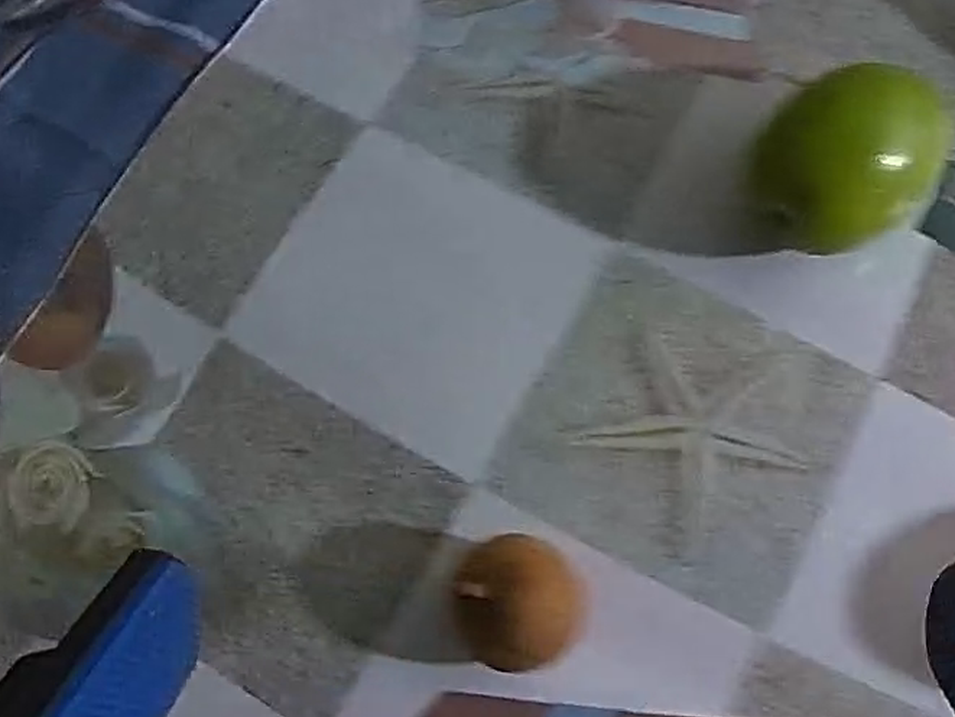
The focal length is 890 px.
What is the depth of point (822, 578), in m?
0.172
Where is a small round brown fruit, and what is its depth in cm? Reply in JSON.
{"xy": [515, 594], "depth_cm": 15.0}
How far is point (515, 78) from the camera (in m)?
0.216
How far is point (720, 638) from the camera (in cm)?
16.7
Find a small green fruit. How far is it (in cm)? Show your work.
Pixel: (851, 151)
Endpoints: (815, 81), (889, 229)
Size in pixels = √((889 - 815)² + (229 - 81)²) = 165 px
True size ≈ 3.5 cm
Distance = focal length · true size / size in pixels = 890 · 3.5 / 165 = 18.9 cm
